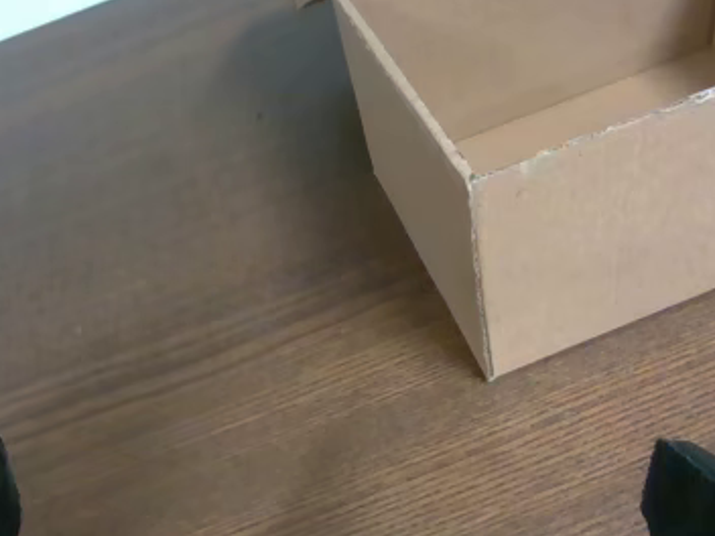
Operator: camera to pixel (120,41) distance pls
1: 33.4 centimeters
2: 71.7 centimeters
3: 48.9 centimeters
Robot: 3: 48.9 centimeters
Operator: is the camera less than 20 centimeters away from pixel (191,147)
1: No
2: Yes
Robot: 1: No
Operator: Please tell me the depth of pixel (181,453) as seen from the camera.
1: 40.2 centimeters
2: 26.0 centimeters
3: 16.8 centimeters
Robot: 2: 26.0 centimeters
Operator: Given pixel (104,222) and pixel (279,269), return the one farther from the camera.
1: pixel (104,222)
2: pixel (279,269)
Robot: 1: pixel (104,222)
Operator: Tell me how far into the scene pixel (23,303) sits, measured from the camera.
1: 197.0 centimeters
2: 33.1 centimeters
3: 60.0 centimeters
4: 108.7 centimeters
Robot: 2: 33.1 centimeters
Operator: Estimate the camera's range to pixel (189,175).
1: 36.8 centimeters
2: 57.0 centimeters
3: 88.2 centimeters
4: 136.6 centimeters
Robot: 1: 36.8 centimeters
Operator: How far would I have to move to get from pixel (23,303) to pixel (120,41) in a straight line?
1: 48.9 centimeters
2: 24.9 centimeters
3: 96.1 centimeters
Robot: 2: 24.9 centimeters
